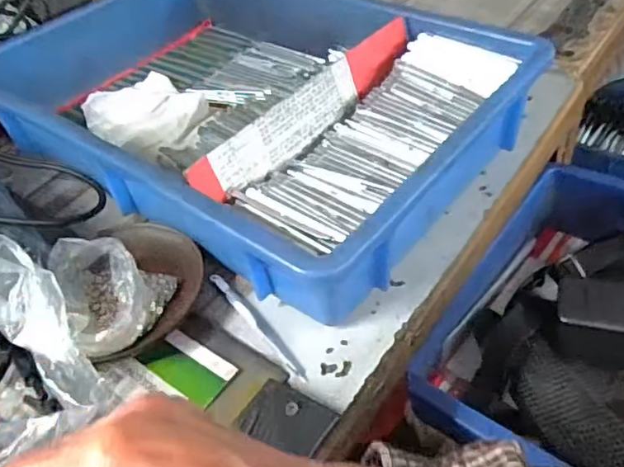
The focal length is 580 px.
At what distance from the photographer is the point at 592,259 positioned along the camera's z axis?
0.54m

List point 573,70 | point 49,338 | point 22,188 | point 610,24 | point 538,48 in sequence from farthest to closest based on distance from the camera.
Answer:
1. point 610,24
2. point 573,70
3. point 22,188
4. point 538,48
5. point 49,338

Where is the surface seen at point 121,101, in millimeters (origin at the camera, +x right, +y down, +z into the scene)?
(-179, -125, 564)

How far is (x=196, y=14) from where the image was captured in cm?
67.4

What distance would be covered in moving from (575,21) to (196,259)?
1.624ft

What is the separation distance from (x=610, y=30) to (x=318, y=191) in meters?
0.42

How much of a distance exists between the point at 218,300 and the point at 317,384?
0.316 feet

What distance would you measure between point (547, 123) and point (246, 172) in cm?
26.5

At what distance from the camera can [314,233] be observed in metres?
0.37

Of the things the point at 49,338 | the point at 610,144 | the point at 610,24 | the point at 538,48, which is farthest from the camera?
the point at 610,144

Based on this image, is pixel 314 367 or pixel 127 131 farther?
pixel 127 131

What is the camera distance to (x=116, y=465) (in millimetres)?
184

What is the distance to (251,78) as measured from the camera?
1.940 ft

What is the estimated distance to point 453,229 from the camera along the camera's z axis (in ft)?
1.37

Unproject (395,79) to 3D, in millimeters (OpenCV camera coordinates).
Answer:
(68, -124, 470)

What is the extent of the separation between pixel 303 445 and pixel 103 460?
5.69 inches

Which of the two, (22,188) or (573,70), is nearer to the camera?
(22,188)

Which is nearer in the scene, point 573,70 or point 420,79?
point 420,79

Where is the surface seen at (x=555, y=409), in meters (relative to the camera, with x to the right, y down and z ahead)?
(0.177, 0.128, 0.413)

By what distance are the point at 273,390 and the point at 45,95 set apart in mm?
388

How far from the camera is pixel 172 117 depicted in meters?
0.54

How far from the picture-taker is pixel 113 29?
616 millimetres

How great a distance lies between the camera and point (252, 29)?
65.7 centimetres
